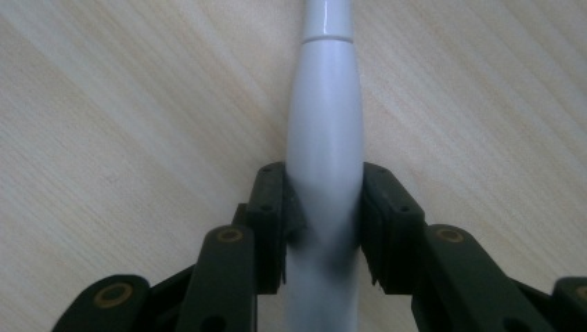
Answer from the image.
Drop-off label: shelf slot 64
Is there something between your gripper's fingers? Yes, there is.
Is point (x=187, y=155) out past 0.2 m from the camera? no
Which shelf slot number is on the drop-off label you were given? Slot 64.
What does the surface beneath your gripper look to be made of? Wood, or a wood-look laminate.
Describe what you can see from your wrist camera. Two dark gripper fingers reach in from the bottom corners, on either side of a smooth, slender white object. The object runs from the top edge to the bottom edge of the view, with a seam near its top. Behind it is a pale surface with diagonal wood grain.
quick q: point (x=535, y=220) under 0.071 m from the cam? no
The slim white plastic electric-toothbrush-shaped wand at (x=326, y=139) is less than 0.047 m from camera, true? no
